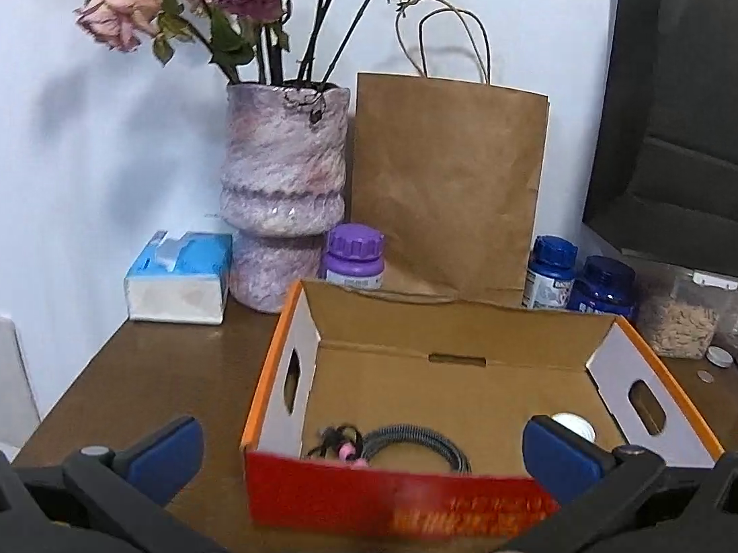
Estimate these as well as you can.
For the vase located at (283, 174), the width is 12.6 cm.
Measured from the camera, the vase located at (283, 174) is 45.5 cm away.
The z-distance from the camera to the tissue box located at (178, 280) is 47.6 cm.
